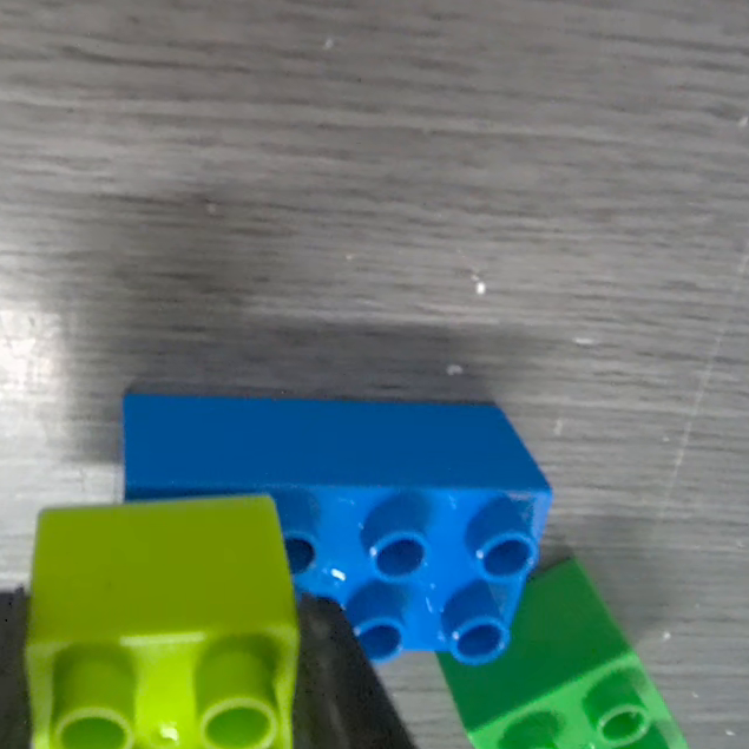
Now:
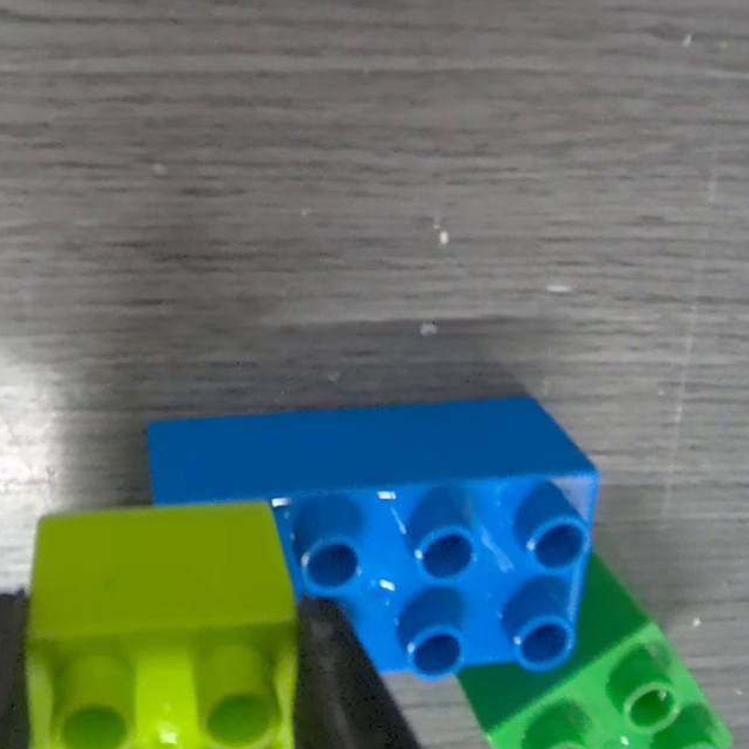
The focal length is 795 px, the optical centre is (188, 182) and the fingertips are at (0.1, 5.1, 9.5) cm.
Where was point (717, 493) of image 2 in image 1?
[703, 528]
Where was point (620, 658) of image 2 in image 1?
[599, 679]
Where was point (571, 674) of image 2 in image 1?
[550, 687]
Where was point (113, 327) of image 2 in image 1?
[154, 349]
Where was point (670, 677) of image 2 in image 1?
[642, 699]
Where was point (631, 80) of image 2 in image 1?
[683, 155]
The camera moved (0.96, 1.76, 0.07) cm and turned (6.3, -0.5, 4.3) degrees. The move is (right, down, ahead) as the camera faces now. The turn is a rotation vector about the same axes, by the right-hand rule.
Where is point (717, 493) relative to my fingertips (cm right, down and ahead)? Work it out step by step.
Same point in image 1: (703, 528)
Lens distortion: small
Corrected for the turn = (703, 528) rotated by (-6.3, 0.5, -4.3) degrees = (771, 597)
Shift in y = 597 - 493 = 104 px
Pixels from centre = 597 - 182 = 415 px
Depth = (focal length * move down - pixels from centre * move ahead) / shift = (795 * 1.76 - 415 * 0.07) / 104 = (1399.2 - 29.05) / 104 = 1370.15 / 104 = 13.2 cm
Right of the camera ≈ 8.8 cm
Down from the camera ≈ 4.8 cm
Offset = (right, down, depth) - fingertips = (8.8, 4.8, 13.2) - (0.1, 5.1, 9.5) = (8.7, -0.3, 3.7) cm
Between the fingers? no
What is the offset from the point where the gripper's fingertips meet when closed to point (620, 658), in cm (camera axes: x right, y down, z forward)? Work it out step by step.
Same point in image 1: (599, 679)
Lens distortion: small
Corrected for the turn = (599, 679) rotated by (-6.3, 0.5, -4.3) degrees = (683, 776)
Shift in y = 776 - 658 = 118 px
Pixels from centre = 776 - 182 = 594 px
Depth = (focal length * move down - pixels from centre * move ahead) / shift = (795 * 1.76 - 594 * 0.07) / 118 = (1399.2 - 41.58) / 118 = 1357.62 / 118 = 11.5 cm
Right of the camera ≈ 6.3 cm
Down from the camera ≈ 6.4 cm
Offset = (right, down, depth) - fingertips = (6.3, 6.4, 11.5) - (0.1, 5.1, 9.5) = (6.2, 1.3, 2.0) cm
Between the fingers? no
